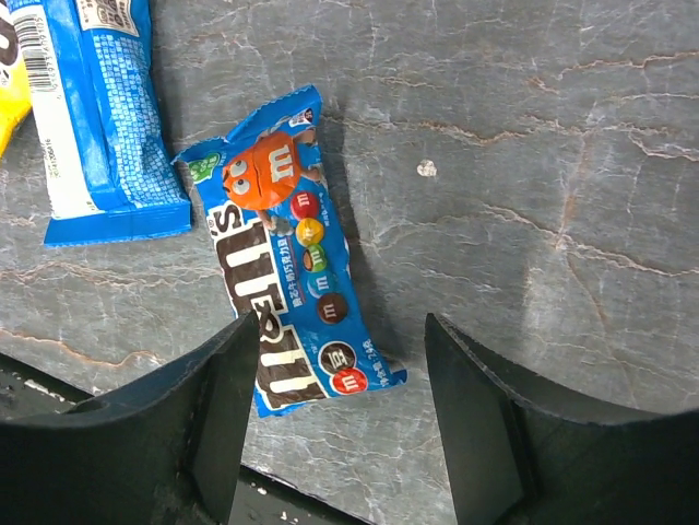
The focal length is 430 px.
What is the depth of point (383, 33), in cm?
16.5
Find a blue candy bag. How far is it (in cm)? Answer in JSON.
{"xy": [282, 252], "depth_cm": 15.1}
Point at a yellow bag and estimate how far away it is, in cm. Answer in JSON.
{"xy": [15, 103], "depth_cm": 19.4}
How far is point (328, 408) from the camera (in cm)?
18.3
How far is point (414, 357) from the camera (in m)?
0.172
